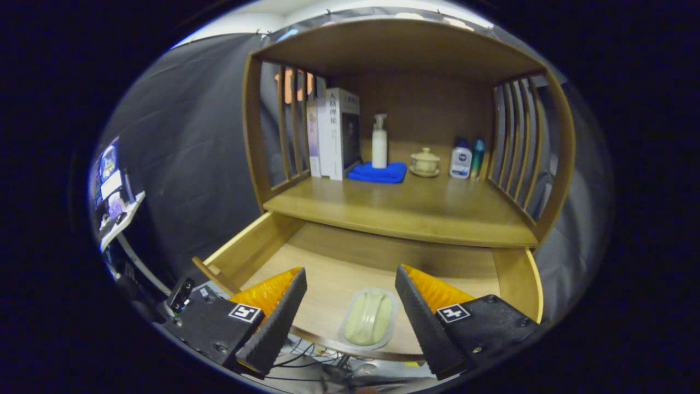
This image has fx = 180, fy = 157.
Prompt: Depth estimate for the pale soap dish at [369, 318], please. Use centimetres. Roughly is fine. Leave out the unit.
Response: 20

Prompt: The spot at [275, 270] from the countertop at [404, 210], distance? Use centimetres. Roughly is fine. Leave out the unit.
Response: 28

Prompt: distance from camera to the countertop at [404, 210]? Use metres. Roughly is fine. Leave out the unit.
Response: 0.29

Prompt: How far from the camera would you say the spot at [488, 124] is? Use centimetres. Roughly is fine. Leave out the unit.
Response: 37

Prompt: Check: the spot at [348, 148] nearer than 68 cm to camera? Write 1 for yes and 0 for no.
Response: 1

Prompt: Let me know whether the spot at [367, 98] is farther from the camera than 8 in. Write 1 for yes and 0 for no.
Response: 1

